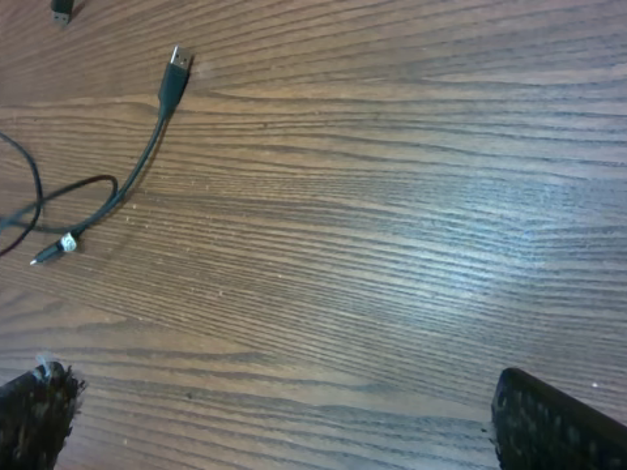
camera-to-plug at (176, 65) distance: 294 millimeters
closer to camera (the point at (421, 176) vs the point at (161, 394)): the point at (421, 176)
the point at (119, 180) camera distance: 309 millimeters
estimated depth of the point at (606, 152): 195 millimeters
